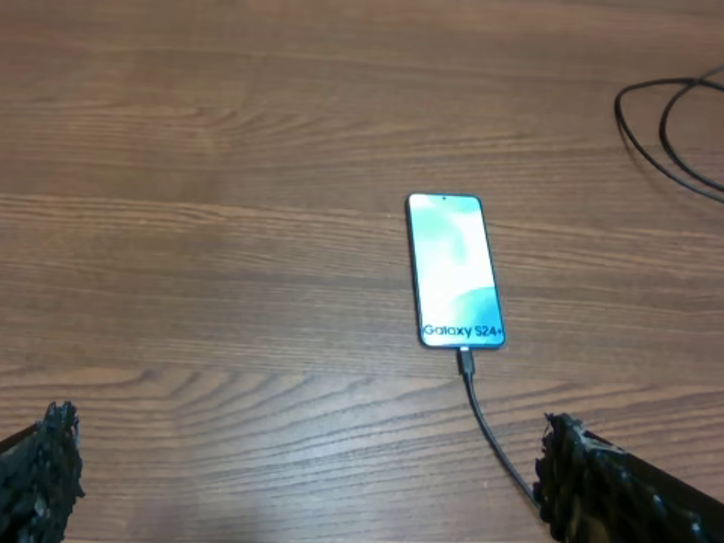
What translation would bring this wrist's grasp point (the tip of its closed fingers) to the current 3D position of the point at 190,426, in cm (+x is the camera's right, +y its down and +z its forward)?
(-12.2, 8.5, 27.0)

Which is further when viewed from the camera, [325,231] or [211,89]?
[211,89]

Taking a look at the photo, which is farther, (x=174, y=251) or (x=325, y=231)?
(x=325, y=231)

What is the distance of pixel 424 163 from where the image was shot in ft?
1.725

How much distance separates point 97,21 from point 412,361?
52.0 cm

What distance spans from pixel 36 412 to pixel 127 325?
0.091 m

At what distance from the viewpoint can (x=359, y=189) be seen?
0.495 metres

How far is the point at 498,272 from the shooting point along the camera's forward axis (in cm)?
47.8

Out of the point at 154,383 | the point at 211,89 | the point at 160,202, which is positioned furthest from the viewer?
the point at 211,89

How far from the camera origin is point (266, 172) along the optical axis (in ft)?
1.586

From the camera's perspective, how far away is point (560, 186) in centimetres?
54.3

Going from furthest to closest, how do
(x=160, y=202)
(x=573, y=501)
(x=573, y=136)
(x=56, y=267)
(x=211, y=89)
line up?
(x=573, y=136)
(x=211, y=89)
(x=160, y=202)
(x=56, y=267)
(x=573, y=501)

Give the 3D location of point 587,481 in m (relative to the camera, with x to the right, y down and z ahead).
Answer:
(0.038, 0.035, 0.085)

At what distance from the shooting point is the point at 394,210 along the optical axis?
19.31 inches

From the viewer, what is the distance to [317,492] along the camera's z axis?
1.186ft

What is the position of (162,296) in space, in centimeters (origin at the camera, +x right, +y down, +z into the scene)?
(-17.2, 2.1, 40.6)

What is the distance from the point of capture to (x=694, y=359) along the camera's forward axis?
0.474 meters

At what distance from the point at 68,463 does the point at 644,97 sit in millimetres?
727

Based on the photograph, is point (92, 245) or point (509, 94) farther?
point (509, 94)

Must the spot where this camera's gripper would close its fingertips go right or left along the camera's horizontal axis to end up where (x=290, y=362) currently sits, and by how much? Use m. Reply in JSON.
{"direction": "left", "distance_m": 0.050}

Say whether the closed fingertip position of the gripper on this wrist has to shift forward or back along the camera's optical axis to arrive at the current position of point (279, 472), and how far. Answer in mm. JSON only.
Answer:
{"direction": "forward", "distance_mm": 267}

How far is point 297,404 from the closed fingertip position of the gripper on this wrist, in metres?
0.305

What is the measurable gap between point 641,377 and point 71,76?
63.7 centimetres

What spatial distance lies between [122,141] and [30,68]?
0.146 meters

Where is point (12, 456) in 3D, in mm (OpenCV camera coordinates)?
(-54, 29, 70)

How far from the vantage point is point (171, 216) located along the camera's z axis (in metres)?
0.442

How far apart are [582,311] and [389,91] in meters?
0.313
